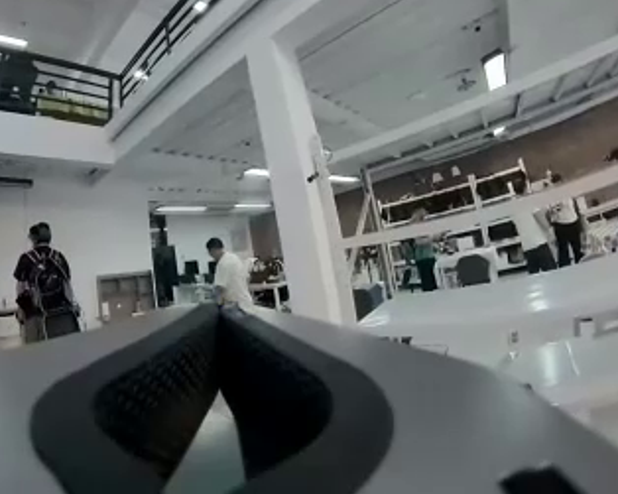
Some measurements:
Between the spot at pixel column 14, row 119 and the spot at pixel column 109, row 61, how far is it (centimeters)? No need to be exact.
311 centimeters
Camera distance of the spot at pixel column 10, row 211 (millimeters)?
2677 millimeters
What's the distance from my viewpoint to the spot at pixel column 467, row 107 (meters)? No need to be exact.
1.11 meters
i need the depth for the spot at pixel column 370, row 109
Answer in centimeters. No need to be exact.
350 centimeters
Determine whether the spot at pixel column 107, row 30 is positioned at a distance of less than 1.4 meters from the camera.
Nope
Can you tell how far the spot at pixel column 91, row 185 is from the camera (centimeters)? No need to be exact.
363 centimeters
